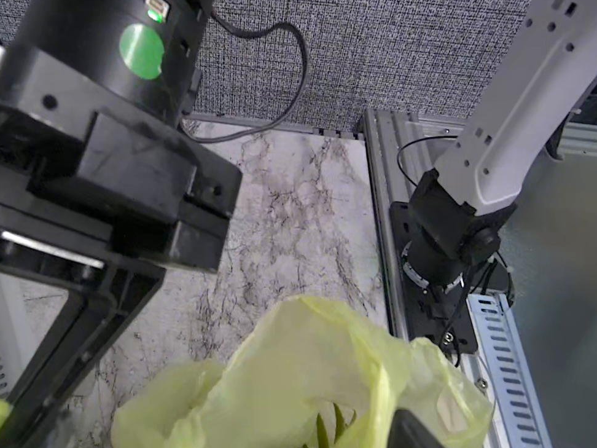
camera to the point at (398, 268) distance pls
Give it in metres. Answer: 0.533 metres.
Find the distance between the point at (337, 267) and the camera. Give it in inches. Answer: 21.0 inches.
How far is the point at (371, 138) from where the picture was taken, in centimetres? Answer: 69.2 centimetres.
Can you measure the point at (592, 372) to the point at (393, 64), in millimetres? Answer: 451 millimetres.
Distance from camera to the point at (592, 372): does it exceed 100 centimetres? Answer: No.
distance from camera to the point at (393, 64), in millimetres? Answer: 685 millimetres.
